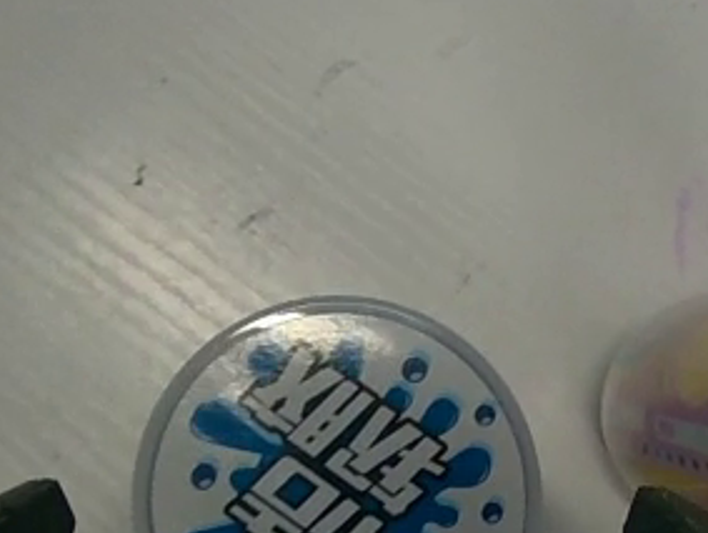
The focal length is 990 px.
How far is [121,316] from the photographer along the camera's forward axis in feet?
0.725

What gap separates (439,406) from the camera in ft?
0.497

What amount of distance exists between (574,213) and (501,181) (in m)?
0.018

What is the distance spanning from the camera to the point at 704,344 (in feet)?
0.556

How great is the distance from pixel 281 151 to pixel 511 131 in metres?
0.053

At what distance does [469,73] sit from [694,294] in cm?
7.3

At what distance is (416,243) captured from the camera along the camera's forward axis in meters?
0.226

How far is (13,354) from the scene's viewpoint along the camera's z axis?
0.219 m

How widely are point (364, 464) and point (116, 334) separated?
3.57 inches

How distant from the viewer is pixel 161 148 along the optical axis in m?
0.228

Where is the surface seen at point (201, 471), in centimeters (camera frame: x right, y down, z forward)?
(-2.3, 3.1, 14.9)

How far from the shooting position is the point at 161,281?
22.3 cm

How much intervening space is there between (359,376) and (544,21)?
4.75 inches

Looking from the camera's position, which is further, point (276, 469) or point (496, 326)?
point (496, 326)

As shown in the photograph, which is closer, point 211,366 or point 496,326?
point 211,366

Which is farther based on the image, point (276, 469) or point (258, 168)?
point (258, 168)

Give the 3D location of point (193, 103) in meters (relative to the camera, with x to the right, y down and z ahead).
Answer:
(-0.036, -0.036, 0.230)

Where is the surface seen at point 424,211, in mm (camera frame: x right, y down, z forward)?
(16, -12, 227)

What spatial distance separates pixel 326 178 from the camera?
0.228 m

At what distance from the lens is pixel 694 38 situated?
23.7 centimetres

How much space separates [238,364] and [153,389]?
0.073 metres
